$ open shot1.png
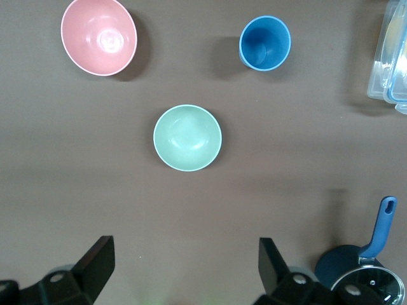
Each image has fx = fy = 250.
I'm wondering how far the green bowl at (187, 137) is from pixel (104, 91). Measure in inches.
7.8
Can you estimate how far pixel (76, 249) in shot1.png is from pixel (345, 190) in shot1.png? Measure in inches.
26.7
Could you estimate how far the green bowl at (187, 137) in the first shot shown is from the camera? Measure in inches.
20.9
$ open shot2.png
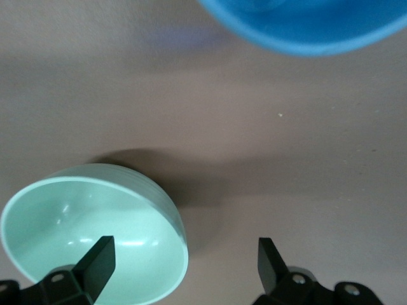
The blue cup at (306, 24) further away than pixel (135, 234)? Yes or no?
no
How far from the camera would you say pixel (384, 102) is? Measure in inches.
7.1
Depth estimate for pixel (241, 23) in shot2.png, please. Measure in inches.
3.2
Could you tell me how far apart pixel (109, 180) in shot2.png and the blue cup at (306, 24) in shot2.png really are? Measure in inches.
5.5
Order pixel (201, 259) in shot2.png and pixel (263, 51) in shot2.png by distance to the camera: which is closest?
pixel (263, 51) in shot2.png
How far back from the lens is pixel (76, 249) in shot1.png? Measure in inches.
24.3
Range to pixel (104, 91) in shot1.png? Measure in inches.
20.3
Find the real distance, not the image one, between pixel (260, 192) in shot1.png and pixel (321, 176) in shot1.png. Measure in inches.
5.7
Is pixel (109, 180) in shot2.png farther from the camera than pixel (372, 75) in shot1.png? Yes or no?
no
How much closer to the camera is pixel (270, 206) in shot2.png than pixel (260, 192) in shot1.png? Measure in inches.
13.9
